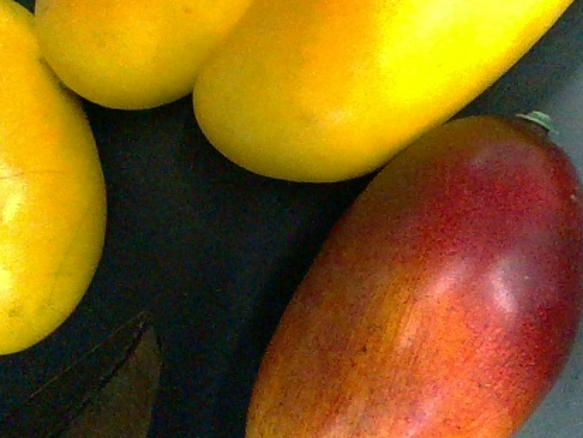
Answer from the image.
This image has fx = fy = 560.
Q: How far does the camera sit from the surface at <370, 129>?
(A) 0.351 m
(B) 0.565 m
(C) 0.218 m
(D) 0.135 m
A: D
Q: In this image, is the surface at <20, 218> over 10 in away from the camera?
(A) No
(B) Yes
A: A
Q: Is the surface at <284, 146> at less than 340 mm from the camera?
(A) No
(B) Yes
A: B
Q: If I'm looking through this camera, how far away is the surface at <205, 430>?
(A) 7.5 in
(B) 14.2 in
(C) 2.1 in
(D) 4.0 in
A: A
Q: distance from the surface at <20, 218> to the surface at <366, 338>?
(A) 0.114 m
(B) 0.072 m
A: A
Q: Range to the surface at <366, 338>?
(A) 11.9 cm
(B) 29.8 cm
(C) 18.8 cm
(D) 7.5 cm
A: A
